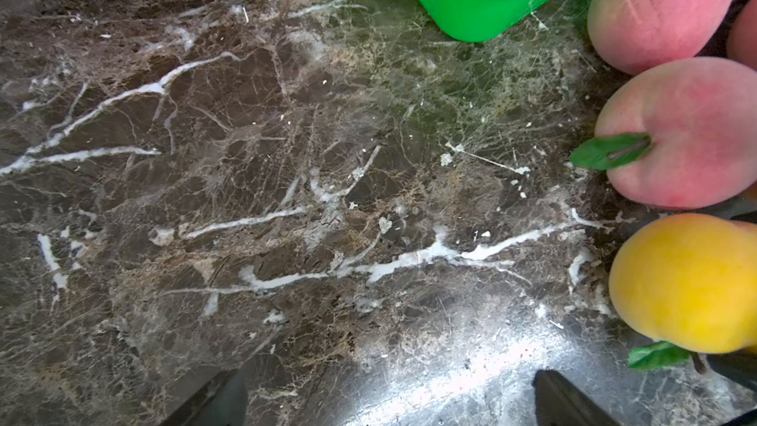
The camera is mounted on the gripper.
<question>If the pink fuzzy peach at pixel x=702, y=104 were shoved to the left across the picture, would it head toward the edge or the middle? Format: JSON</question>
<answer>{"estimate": "the middle"}</answer>
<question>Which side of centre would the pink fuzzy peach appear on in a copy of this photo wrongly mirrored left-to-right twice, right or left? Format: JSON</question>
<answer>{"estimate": "right"}</answer>
